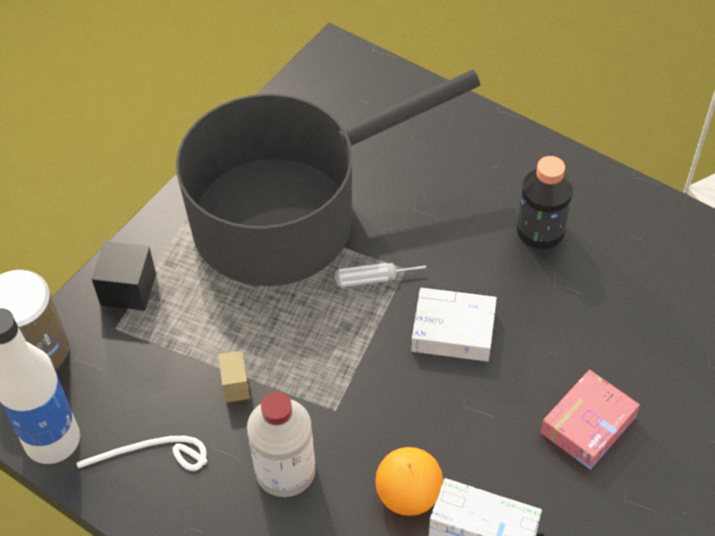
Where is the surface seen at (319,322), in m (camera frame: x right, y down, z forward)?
(-0.043, 0.062, 1.424)

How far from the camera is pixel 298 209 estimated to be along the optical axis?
4.968 ft

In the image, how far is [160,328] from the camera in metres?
1.423

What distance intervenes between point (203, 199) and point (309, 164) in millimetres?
139

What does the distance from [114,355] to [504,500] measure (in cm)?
51.4

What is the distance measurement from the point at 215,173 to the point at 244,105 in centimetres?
10.3

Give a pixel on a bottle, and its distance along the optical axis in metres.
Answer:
(281,445), 1.218 metres

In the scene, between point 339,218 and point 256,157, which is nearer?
point 339,218

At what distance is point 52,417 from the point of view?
4.143ft

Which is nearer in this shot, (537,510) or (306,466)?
(537,510)

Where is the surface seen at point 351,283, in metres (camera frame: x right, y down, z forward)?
(-0.007, 0.018, 1.440)

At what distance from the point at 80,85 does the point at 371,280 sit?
1.473m

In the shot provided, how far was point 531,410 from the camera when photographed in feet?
4.439

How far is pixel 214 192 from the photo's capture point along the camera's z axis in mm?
1532

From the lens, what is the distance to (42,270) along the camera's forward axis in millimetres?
2428

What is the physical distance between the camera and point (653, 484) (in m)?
1.300

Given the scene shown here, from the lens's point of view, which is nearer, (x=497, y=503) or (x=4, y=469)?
(x=497, y=503)

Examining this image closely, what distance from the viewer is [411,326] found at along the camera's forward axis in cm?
141.9
